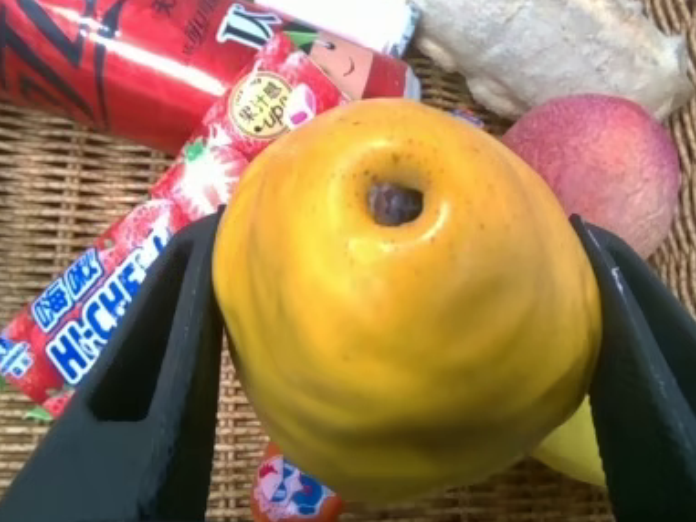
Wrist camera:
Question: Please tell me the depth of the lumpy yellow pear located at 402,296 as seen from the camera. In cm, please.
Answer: roughly 7.3 cm

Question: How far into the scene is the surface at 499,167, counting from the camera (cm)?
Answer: roughly 8.2 cm

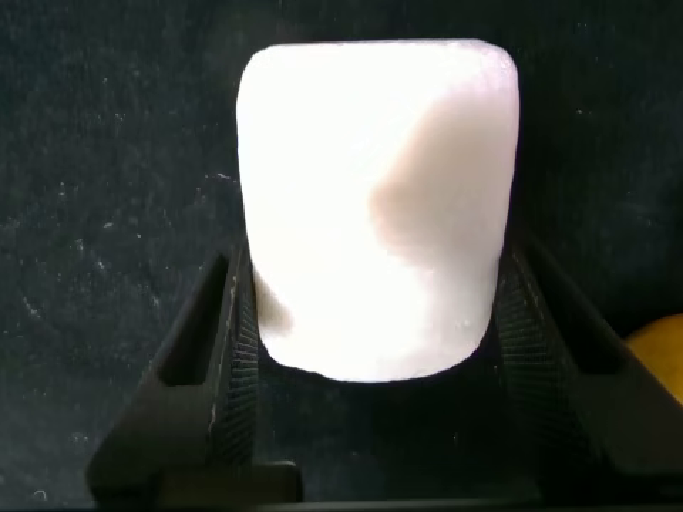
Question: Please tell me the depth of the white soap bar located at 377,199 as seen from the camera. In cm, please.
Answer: roughly 9.8 cm

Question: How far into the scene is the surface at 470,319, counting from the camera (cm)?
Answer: roughly 11.5 cm

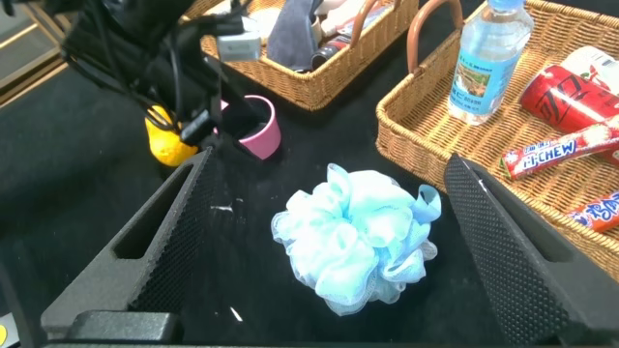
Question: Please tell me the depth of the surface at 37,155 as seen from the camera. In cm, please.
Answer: roughly 55.4 cm

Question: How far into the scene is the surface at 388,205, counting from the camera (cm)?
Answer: roughly 28.7 cm

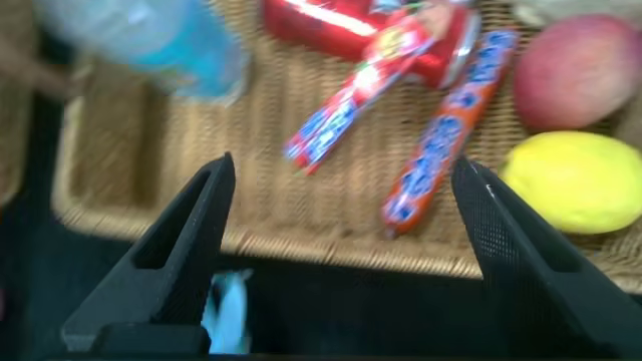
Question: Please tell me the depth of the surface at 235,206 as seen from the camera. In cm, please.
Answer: roughly 27.2 cm

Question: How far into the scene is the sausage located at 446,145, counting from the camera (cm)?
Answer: roughly 22.9 cm

